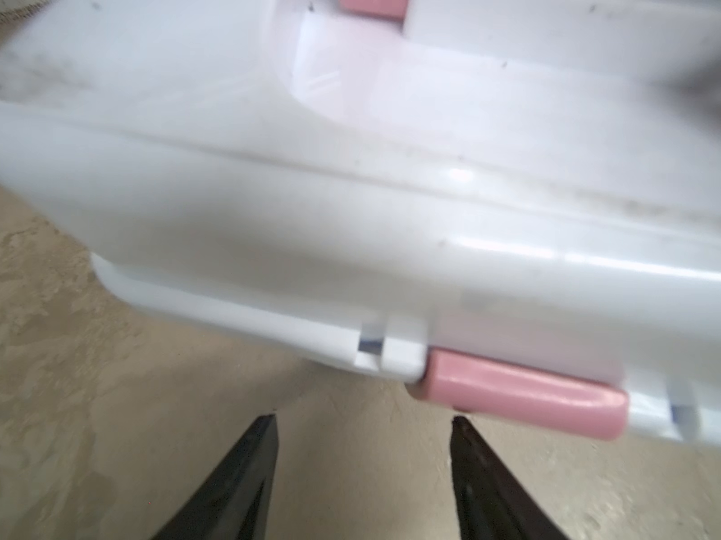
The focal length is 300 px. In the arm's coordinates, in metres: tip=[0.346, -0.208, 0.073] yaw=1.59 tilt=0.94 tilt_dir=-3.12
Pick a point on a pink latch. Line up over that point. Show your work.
Pink latch: pixel (525, 397)
Where the gripper would land: (358, 433)
Gap right in the picture ≈ 0.041 m
Gap up in the picture ≈ 0.007 m
Picture right, in the arm's axes = (cos(yaw), sin(yaw)) = (cos(1.59), sin(1.59)) = (-0.019, 1.000)
Picture up, in the arm's axes = (-sin(yaw), cos(yaw)) = (-1.000, -0.019)
Move = gap right × picture right + gap up × picture up = 0.041 × (-0.019, 1.000) + 0.007 × (-1.000, -0.019) = (-0.008, 0.041) m
Goal = tip + move = (0.346, -0.208) + (-0.008, 0.041) = (0.338, -0.167) m
Distance to move = √((-0.008)² + 0.041²) = 0.042 m
Lined up already (within 0.02 m)? 0.042 ≥ 0.02, so no
